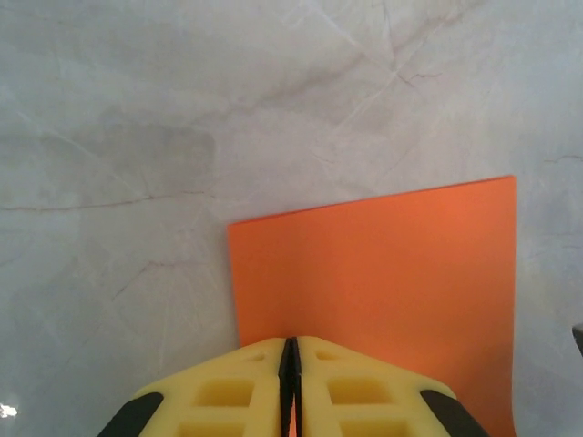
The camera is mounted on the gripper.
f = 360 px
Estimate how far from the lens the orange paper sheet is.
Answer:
Roughly 10.6 cm from the viewpoint.
